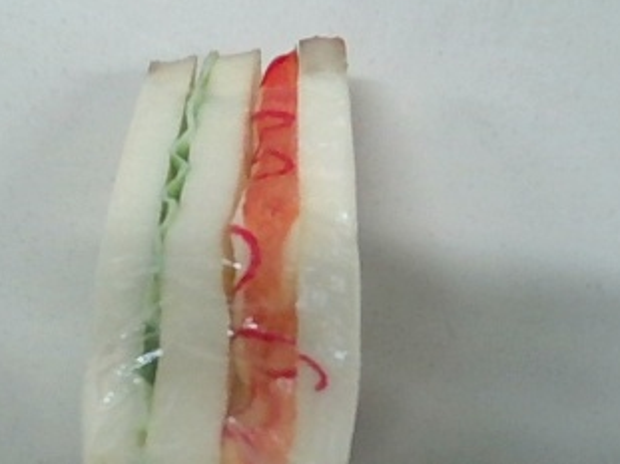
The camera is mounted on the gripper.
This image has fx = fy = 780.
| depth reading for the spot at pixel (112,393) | 13.3 centimetres |
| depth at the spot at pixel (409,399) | 22.9 centimetres |
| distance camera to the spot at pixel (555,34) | 21.3 centimetres |
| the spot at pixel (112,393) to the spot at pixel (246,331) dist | 2.6 centimetres |
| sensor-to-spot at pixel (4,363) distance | 22.8 centimetres |
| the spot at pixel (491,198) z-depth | 21.9 centimetres |
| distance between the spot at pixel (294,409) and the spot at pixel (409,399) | 10.1 centimetres |
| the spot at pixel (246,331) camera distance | 14.0 centimetres |
